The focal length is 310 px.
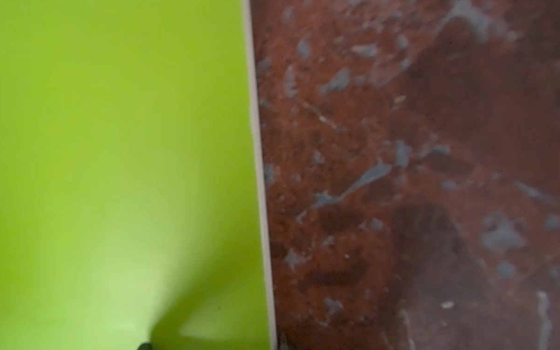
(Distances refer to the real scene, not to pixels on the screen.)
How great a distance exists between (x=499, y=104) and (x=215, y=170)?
0.208 ft

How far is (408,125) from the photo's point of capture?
7.9 cm

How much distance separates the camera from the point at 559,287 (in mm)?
86

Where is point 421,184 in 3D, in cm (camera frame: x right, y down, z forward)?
(3.2, 0.2, 8.2)

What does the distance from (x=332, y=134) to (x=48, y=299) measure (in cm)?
10.5

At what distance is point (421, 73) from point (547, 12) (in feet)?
0.073

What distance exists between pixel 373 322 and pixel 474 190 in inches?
1.59

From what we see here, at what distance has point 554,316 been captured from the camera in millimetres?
87

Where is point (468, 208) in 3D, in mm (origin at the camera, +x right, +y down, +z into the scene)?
(42, 7, 83)

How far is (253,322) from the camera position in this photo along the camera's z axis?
9.0cm

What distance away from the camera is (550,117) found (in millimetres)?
77

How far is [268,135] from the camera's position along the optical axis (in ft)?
0.270

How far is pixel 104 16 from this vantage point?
7.2cm

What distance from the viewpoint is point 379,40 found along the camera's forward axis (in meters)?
0.076

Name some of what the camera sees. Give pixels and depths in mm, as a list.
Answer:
- green notebook (67,139): 80 mm
